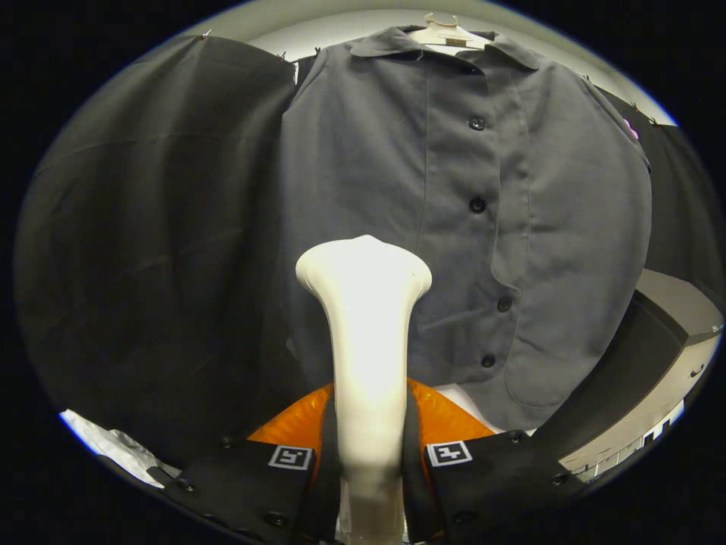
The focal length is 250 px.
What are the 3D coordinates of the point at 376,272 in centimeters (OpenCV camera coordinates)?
(0.7, 0.0, 13.6)

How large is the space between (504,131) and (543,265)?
0.528 feet

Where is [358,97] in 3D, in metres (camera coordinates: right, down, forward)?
(-0.007, -0.221, 0.206)

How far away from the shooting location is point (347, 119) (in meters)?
0.214

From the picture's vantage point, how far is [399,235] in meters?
0.236

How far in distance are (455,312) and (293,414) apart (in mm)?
191

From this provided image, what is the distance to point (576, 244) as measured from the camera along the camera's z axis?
181mm

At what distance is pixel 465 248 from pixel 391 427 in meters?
0.188

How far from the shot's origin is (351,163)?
226 millimetres

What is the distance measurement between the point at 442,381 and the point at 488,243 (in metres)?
0.188

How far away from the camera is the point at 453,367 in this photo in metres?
0.248

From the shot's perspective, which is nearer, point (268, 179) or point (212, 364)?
point (212, 364)

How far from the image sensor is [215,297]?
0.667 m

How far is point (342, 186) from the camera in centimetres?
23.3

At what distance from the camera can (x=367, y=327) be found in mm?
118

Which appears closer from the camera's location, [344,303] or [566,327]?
[344,303]

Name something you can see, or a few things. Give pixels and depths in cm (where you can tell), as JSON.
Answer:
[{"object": "white garment steamer", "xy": [367, 318], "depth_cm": 12.1}, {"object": "white hanger", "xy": [444, 32]}, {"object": "grey button-up shirt", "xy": [545, 219], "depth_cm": 18.9}]

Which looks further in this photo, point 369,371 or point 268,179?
point 268,179
